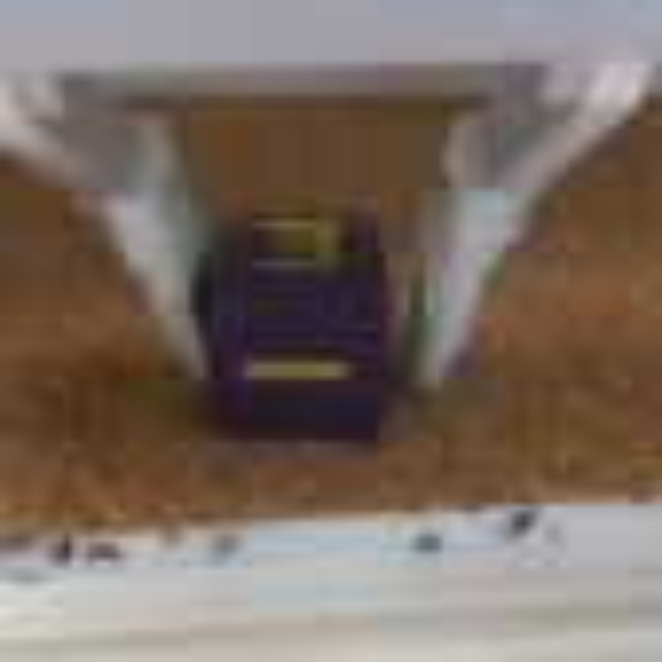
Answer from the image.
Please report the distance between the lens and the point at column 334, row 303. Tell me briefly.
Roughly 15.0cm.
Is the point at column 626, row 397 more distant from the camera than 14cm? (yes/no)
yes
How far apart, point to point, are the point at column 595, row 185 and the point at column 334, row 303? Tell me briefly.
Roughly 18.9cm.
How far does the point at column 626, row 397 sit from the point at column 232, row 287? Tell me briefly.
Looks like 9.0cm.
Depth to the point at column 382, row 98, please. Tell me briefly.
Somewhere near 40.8cm.
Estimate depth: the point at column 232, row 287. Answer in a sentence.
Its depth is about 14.9cm.
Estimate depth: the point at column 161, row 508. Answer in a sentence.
The depth is 14.6cm.
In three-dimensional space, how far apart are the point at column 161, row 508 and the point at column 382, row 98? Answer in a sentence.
My estimate is 30.4cm.
